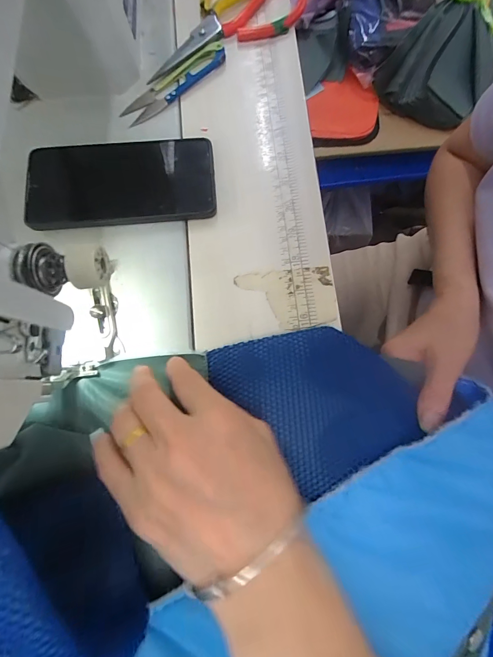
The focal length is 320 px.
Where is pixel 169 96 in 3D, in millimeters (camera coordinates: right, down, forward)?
(-74, -226, 296)

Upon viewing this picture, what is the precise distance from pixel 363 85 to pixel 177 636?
76.1 cm

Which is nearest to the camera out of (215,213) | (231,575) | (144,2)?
(231,575)

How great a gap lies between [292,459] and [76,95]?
0.383 m

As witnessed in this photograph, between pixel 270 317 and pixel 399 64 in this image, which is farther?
pixel 399 64

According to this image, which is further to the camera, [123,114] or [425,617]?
[123,114]

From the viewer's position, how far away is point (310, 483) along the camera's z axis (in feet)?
0.721

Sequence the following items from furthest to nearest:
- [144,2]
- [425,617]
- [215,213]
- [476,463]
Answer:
[144,2] > [215,213] > [476,463] > [425,617]

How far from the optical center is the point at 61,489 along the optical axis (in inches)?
8.59

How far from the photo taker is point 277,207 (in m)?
0.279

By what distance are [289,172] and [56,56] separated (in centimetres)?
22.3

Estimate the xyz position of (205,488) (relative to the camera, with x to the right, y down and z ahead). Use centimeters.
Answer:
(-1.9, 7.4, 15.5)

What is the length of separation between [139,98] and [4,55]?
0.353 feet

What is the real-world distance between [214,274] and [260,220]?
0.065 m

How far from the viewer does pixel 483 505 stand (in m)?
0.216

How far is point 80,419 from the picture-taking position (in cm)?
24.9

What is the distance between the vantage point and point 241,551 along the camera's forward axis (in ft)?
0.489

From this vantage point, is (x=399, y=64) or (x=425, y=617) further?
(x=399, y=64)

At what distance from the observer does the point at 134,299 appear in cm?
27.0

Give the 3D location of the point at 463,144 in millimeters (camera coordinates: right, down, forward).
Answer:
(246, -208, 336)

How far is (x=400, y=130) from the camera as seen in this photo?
0.537m

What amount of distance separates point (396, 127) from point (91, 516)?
2.252ft

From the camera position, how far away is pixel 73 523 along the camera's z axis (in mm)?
213
